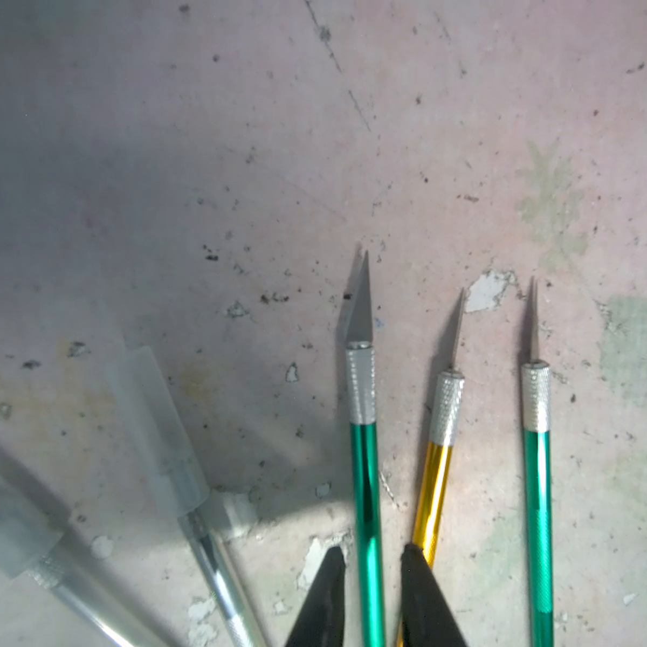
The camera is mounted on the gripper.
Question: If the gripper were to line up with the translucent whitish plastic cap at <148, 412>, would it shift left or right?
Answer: left

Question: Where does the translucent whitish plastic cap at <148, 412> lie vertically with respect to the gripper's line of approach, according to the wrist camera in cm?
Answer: up by 3.2 cm

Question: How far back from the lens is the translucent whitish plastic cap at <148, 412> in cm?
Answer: 9.3 cm

